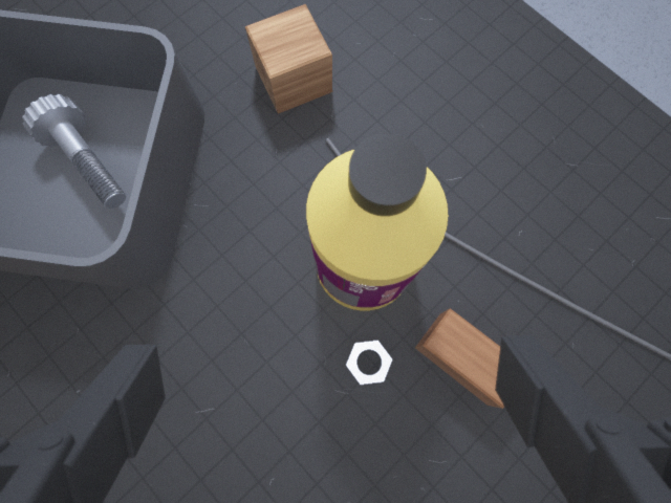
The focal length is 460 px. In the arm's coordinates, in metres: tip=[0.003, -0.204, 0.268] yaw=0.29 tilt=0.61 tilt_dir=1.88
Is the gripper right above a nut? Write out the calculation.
Nut: pixel (382, 356)
Spot straight below the gripper: (333, 370)
Gap right in the image ≈ 0.031 m
Gap up in the image ≈ 0.007 m
Image right, in the arm's axes = (cos(yaw), sin(yaw)) = (cos(0.29), sin(0.29)) = (0.958, 0.286)
Image up, in the arm's axes = (-sin(yaw), cos(yaw)) = (-0.286, 0.958)
Move = gap right * image right + gap up * image up = 0.031 * (0.958, 0.286) + 0.007 * (-0.286, 0.958) = (0.028, 0.016) m
New position = tip + move = (0.003, -0.204) + (0.028, 0.016) = (0.031, -0.188) m
Distance to move = sqrt(0.028^2 + 0.016^2) = 0.032 m
Lined up (within 0.02 m)? 0.032 >= 0.02, so no
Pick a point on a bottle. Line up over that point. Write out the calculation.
Bottle: pixel (374, 221)
Spot straight below the gripper: (333, 370)
Gap right in the image ≈ 0.020 m
Gap up in the image ≈ 0.059 m
Image right, in the arm's axes = (cos(yaw), sin(yaw)) = (cos(0.29), sin(0.29)) = (0.958, 0.286)
Image up, in the arm's axes = (-sin(yaw), cos(yaw)) = (-0.286, 0.958)
Move = gap right * image right + gap up * image up = 0.020 * (0.958, 0.286) + 0.059 * (-0.286, 0.958) = (0.002, 0.062) m
New position = tip + move = (0.003, -0.204) + (0.002, 0.062) = (0.005, -0.142) m
Distance to move = sqrt(0.002^2 + 0.062^2) = 0.062 m
Lined up before moving (within 0.02 m)? 0.062 >= 0.02, so no
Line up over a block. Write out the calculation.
Block: pixel (463, 355)
Spot straight below the gripper: (333, 370)
Gap right in the image ≈ 0.080 m
Gap up in the image ≈ 0.006 m
Image right, in the arm's axes = (cos(yaw), sin(yaw)) = (cos(0.29), sin(0.29)) = (0.958, 0.286)
Image up, in the arm's axes = (-sin(yaw), cos(yaw)) = (-0.286, 0.958)
Move = gap right * image right + gap up * image up = 0.080 * (0.958, 0.286) + 0.006 * (-0.286, 0.958) = (0.075, 0.029) m
New position = tip + move = (0.003, -0.204) + (0.075, 0.029) = (0.078, -0.175) m
Distance to move = sqrt(0.075^2 + 0.029^2) = 0.080 m
Lined up before moving (within 0.02 m)? 0.080 >= 0.02, so no
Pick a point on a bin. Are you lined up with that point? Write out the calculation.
Bin: pixel (113, 130)
Spot straight below the gripper: (333, 370)
Gap right in the image ≈ -0.163 m
Gap up in the image ≈ 0.181 m
Image right, in the arm's axes = (cos(yaw), sin(yaw)) = (cos(0.29), sin(0.29)) = (0.958, 0.286)
Image up, in the arm's axes = (-sin(yaw), cos(yaw)) = (-0.286, 0.958)
Move = gap right * image right + gap up * image up = -0.163 * (0.958, 0.286) + 0.181 * (-0.286, 0.958) = (-0.208, 0.127) m
New position = tip + move = (0.003, -0.204) + (-0.208, 0.127) = (-0.205, -0.077) m
Distance to move = sqrt((-0.208)^2 + 0.127^2) = 0.244 m
Lined up (within 0.02 m)? 0.244 >= 0.02, so no
